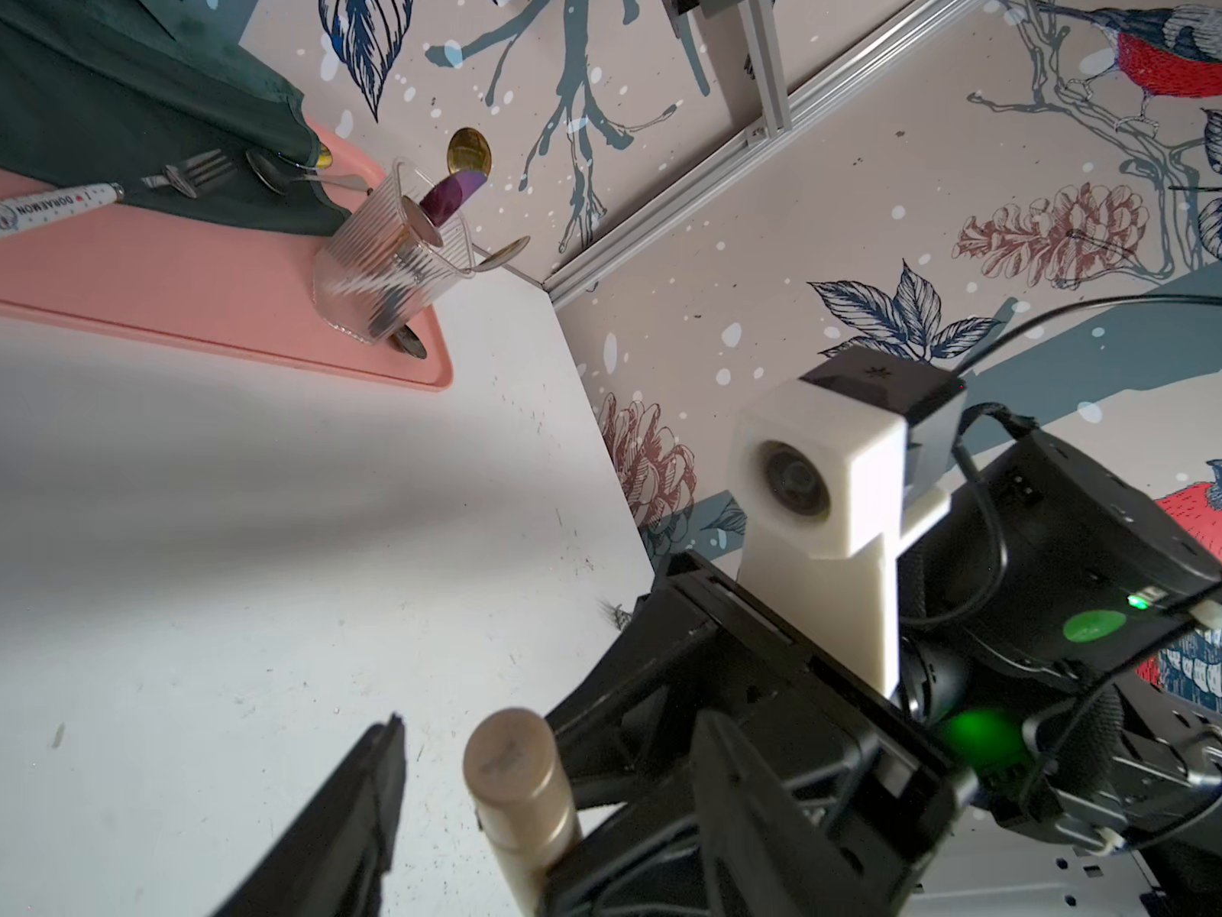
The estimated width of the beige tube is 2 centimeters.
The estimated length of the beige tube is 3 centimeters.
